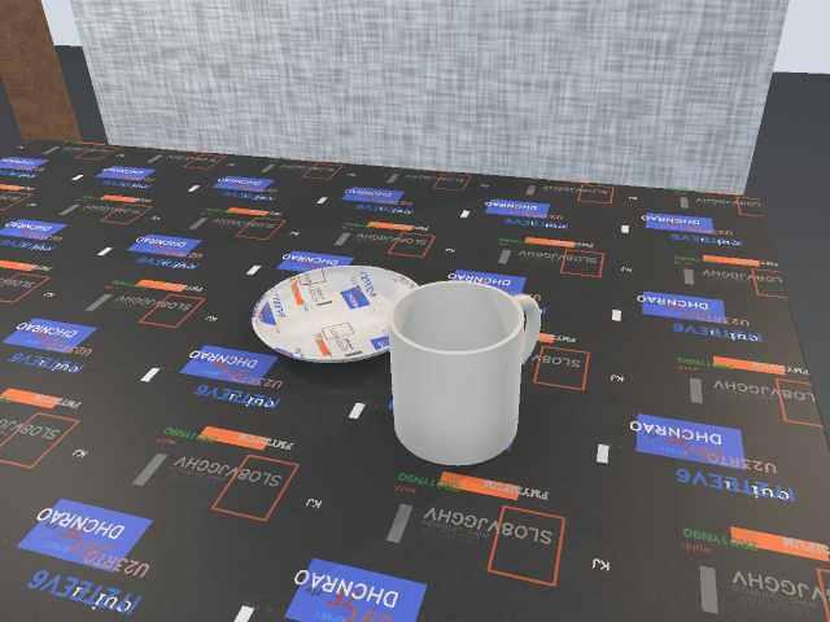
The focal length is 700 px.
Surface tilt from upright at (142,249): 90 deg
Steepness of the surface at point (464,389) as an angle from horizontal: 90 deg
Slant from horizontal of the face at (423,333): 90 deg
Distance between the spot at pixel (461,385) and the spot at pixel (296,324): 8 in
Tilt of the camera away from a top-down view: 58 deg
